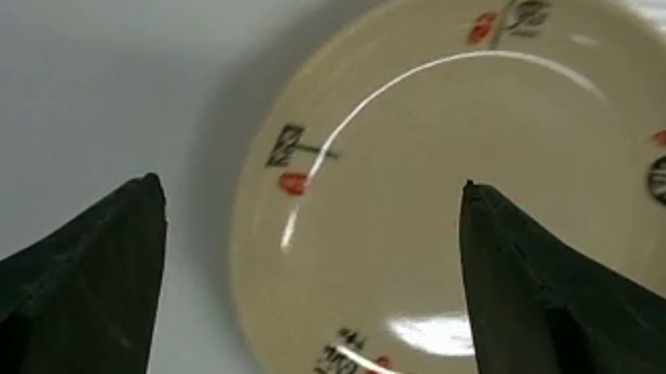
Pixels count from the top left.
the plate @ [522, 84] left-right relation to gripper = right
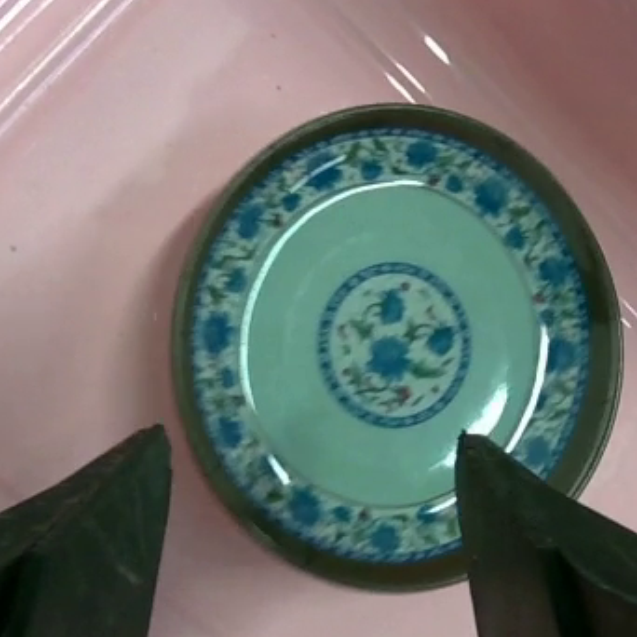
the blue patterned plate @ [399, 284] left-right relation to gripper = right
